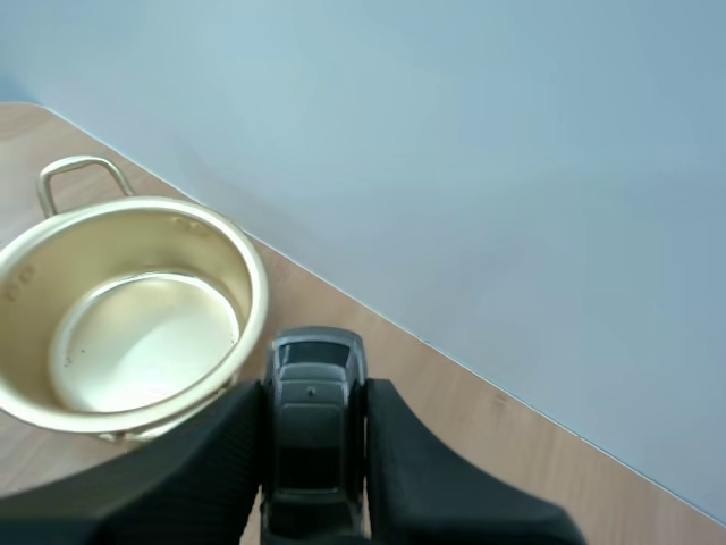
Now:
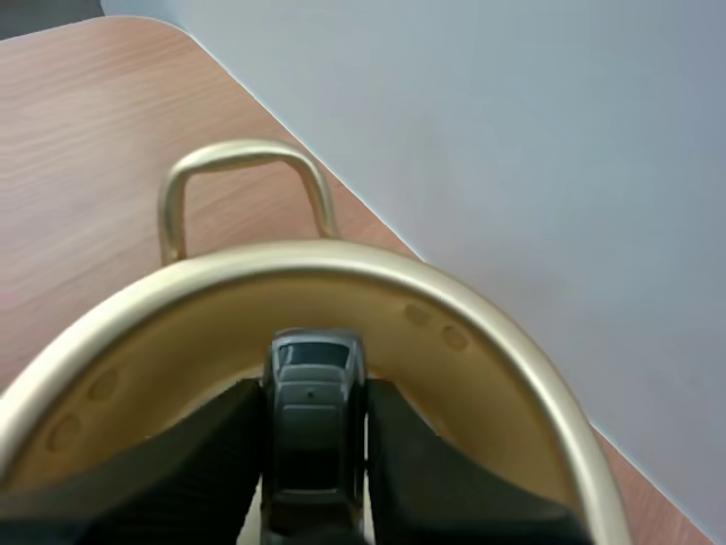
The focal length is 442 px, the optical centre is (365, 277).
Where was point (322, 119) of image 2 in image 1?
[137, 145]
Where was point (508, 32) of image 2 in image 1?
[183, 89]
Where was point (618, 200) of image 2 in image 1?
[250, 150]
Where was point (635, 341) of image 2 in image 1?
[294, 215]
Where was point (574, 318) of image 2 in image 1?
[274, 214]
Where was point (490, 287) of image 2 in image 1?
[244, 214]
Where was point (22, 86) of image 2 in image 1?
out of view
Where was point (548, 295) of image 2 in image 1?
[261, 207]
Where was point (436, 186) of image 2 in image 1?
[198, 167]
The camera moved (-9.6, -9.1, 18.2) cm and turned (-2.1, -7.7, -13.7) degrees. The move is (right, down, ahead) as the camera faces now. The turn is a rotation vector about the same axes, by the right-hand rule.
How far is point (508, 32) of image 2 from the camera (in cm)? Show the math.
In image 1: (183, 89)
Lens distortion: small
Without the rotation = (183, 89) rotated by (2.1, 7.7, 13.7) degrees = (296, 47)
Shift in x = 296 - 508 = -212 px
Pixels from centre = 296 - 365 = -69 px
Depth = (focal length × move right - pixels from centre × move ahead) / shift = (442 × (-9.6) - (-69) × 18.2) / (-212) = (-4243.2 - (-1255.8)) / (-212) = -2987.4 / (-212) = 14.1 cm
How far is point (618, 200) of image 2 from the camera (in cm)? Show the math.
In image 1: (250, 150)
Lens distortion: small
Without the rotation = (250, 150) rotated by (2.1, 7.7, 13.7) degrees = (345, 119)
Shift in x = 345 - 618 = -273 px
Pixels from centre = 345 - 365 = -20 px
Depth = (focal length × move right - pixels from centre × move ahead) / shift = (442 × (-9.6) - (-20) × 18.2) / (-273) = (-4243.2 - (-364)) / (-273) = -3879.2 / (-273) = 14.2 cm
